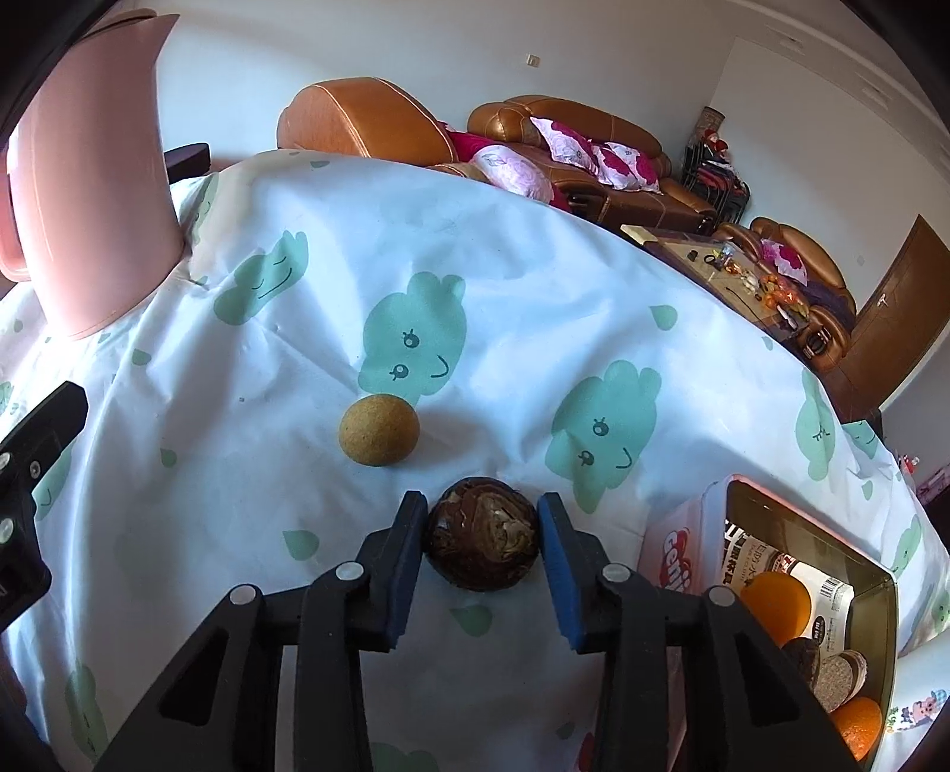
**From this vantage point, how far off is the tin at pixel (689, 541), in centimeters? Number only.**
10.5

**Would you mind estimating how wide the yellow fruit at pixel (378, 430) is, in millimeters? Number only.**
30

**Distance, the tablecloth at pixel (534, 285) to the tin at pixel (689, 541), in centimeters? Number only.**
11.8

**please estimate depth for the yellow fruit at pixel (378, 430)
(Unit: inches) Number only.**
4.8

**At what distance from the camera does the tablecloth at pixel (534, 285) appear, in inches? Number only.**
5.8

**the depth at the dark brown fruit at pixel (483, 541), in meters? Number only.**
0.105

